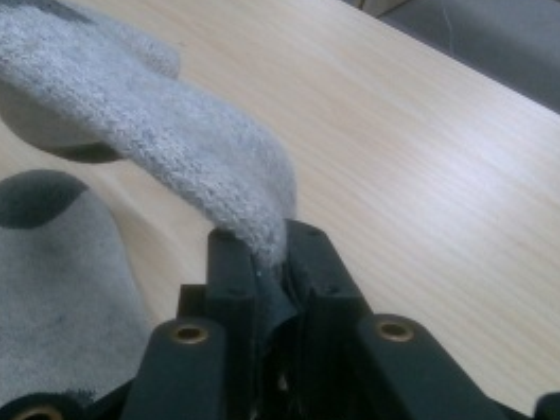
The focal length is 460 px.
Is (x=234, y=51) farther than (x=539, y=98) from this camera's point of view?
No

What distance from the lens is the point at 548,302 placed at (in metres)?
0.328

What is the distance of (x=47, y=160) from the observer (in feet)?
1.049

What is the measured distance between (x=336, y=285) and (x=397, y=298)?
23.7cm

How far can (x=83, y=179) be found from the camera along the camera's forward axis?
31.5cm

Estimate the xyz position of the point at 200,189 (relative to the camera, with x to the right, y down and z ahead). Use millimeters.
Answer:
(-17, -4, 95)

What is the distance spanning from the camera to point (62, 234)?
0.882ft

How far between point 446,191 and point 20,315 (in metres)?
0.313

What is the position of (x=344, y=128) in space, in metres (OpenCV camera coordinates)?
(0.053, -0.069, 0.402)

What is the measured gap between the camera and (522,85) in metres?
1.793

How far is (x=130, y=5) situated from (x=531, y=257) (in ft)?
1.400

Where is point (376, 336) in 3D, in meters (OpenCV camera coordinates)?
(0.014, 0.019, 0.071)

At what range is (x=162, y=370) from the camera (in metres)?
0.059

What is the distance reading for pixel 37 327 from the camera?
0.235 meters

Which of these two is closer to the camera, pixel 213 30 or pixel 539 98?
pixel 213 30

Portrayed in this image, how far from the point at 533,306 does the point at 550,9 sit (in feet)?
7.700

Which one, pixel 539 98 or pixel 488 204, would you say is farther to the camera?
pixel 539 98

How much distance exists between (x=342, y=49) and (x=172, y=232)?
284mm

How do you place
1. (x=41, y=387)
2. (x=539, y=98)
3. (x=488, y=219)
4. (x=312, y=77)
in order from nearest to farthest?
1. (x=41, y=387)
2. (x=488, y=219)
3. (x=312, y=77)
4. (x=539, y=98)

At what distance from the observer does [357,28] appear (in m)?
0.514

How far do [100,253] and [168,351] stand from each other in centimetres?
22.5

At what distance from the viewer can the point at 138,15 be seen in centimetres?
45.6

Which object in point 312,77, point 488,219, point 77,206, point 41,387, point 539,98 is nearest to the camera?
point 41,387
